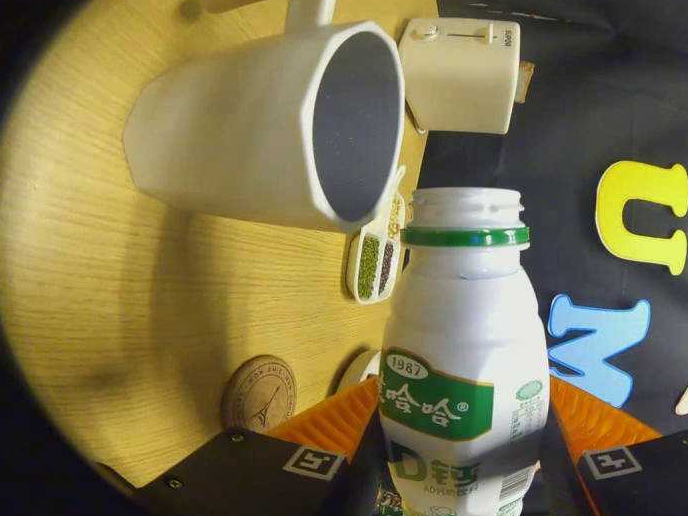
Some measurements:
**The white juice bottle at (x=465, y=344) is how far from the camera? (Unit: cm)**
7.9

**I want the one farther from the camera, the round cork coaster at (x=259, y=391) or the cream toaster-like box at (x=461, y=74).**
cream toaster-like box

**does the narrow white dish at (x=376, y=259) sit closer to the lens than the point at (x=591, y=468) does
True or false?**
False

**Work out how far the white cup at (x=271, y=124) is from the camera's viewpoint. (Unit: cm)**
6.9

**Is the point at (x=248, y=389) set back farther from the camera than the point at (x=314, y=320)? True or false?**
False

**Compared with the point at (x=544, y=425), is the point at (x=583, y=91) closer to the camera? True or false?**
False

